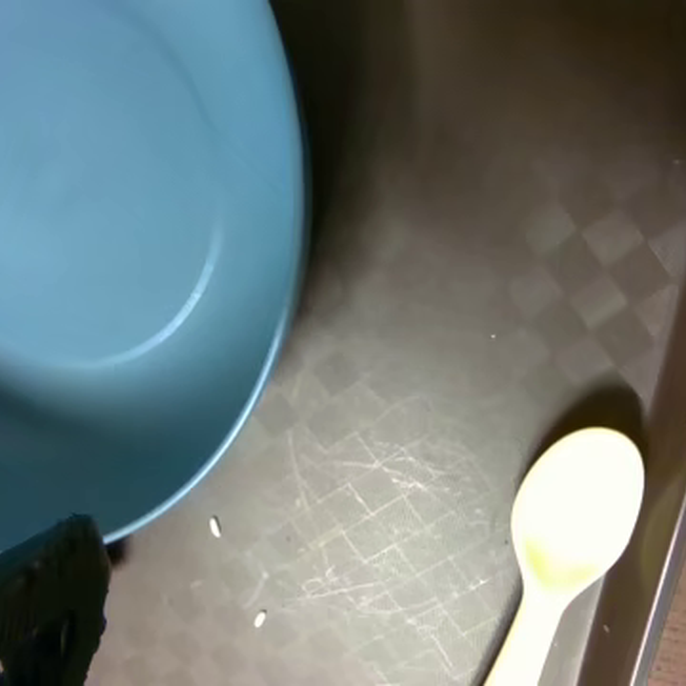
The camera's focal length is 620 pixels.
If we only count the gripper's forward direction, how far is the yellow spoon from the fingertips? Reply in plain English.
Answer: 2.6 in along the approach axis.
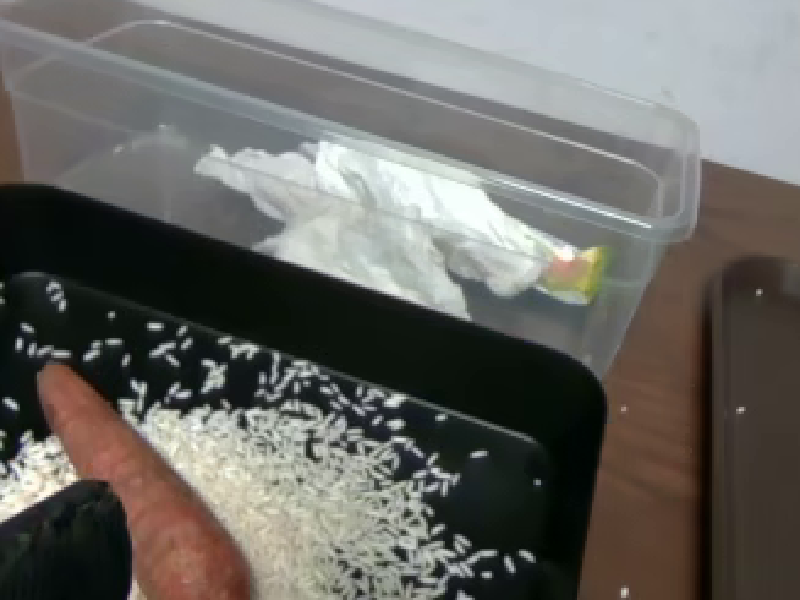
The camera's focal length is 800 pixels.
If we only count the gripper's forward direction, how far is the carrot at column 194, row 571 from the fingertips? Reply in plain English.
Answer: 3.4 in along the approach axis.
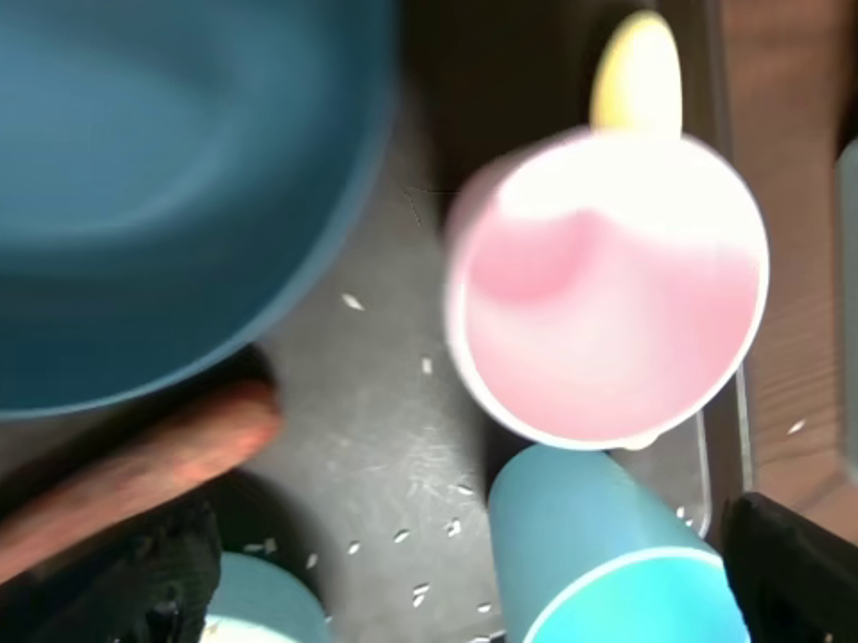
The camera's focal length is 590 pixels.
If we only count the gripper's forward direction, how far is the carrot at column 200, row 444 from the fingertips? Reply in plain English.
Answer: 3.1 in along the approach axis.
